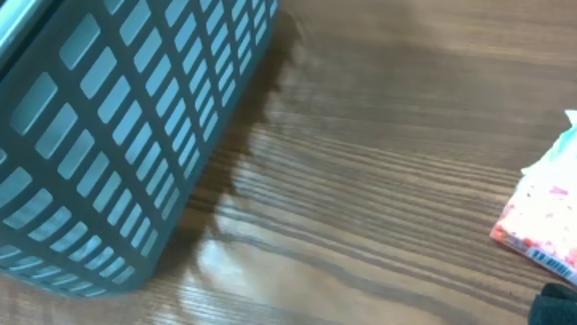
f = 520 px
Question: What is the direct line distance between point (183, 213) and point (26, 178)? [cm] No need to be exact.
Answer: 23

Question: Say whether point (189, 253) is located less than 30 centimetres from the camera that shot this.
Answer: no

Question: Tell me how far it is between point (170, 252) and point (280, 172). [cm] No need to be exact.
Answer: 12

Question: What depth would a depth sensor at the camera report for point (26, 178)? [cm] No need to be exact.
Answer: 23

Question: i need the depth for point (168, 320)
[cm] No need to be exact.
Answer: 41

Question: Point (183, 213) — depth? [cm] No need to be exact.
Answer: 45

